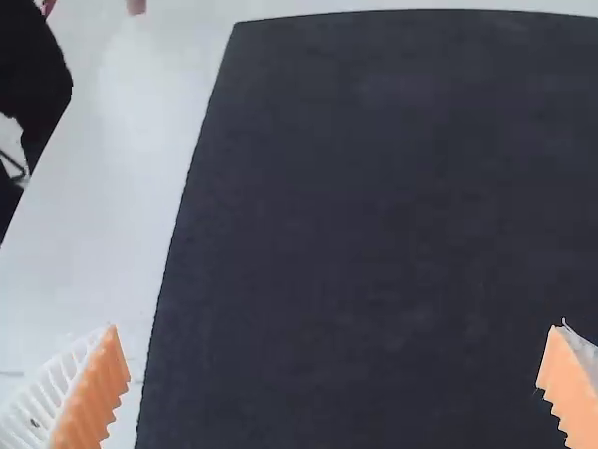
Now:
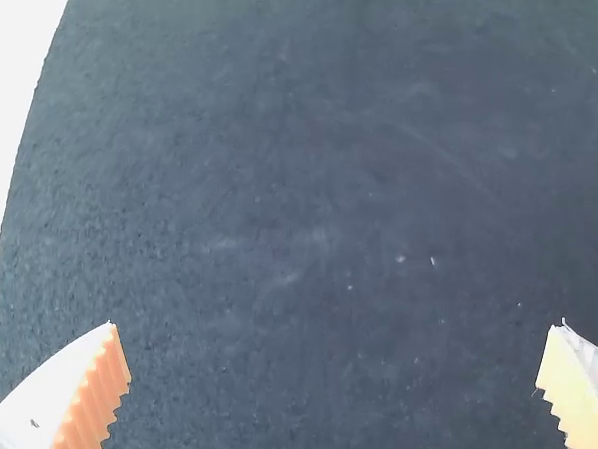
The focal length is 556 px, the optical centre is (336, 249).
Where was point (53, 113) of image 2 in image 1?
[203, 216]
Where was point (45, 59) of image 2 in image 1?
[189, 169]
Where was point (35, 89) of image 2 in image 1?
[183, 193]
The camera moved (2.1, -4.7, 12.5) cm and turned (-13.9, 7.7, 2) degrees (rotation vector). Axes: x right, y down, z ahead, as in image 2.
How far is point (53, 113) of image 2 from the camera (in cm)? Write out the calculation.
In image 1: (203, 216)
Lens distortion: too large to triangulate
Depth by eye ≈ 39.1 cm
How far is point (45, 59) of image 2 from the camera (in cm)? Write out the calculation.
In image 1: (189, 169)
Lens distortion: too large to triangulate
Depth by eye ≈ 42.2 cm
